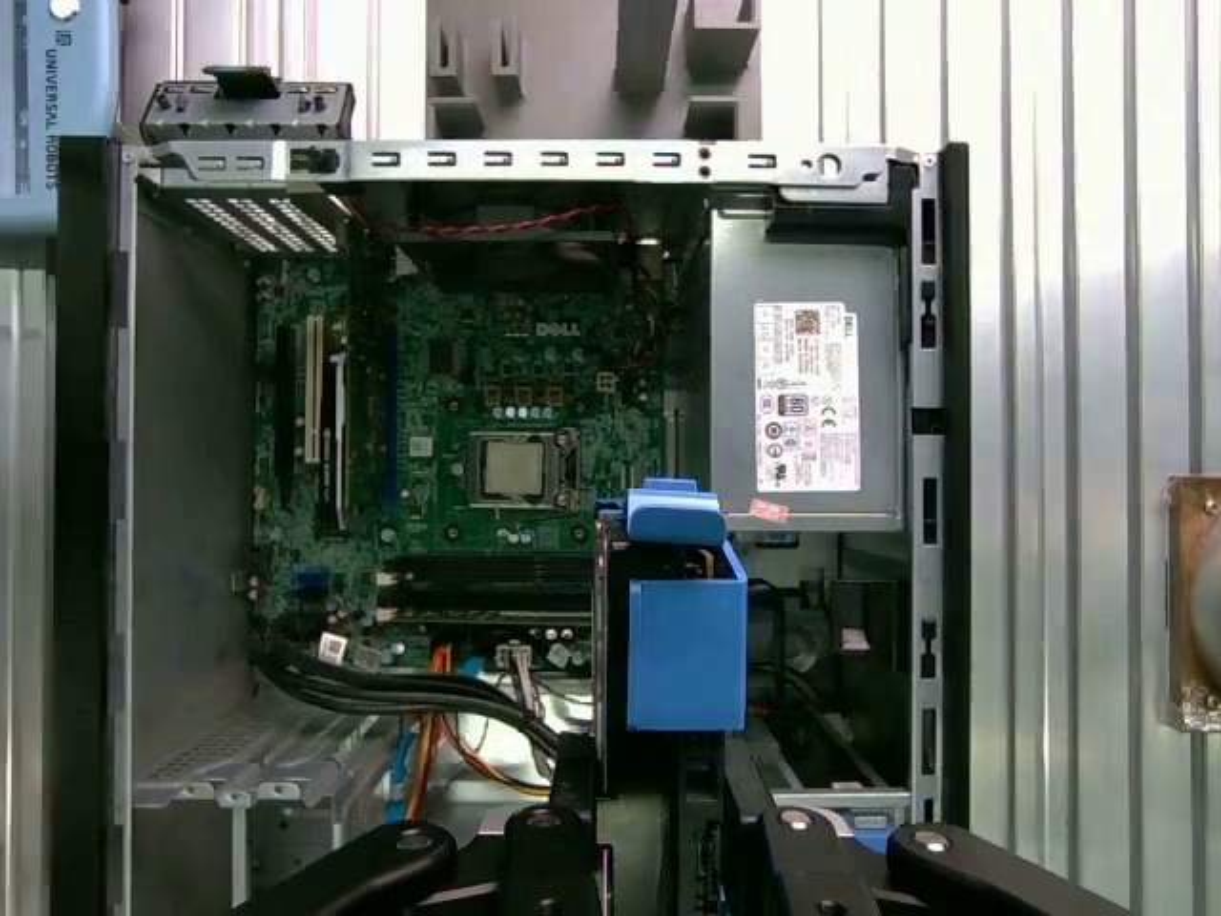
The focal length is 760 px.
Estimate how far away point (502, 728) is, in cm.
46.1
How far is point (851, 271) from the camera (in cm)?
30.9
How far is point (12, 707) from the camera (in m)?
0.461
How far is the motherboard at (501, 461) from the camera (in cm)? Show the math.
Actual size ≈ 24.1 cm
Endpoints: (256, 455), (662, 465)
Apparent size = √((662 - 256)² + (465 - 455)²) = 406 px
Distance = focal length · actual size / apparent size = 760 · 24.1 / 406 = 45.1 cm
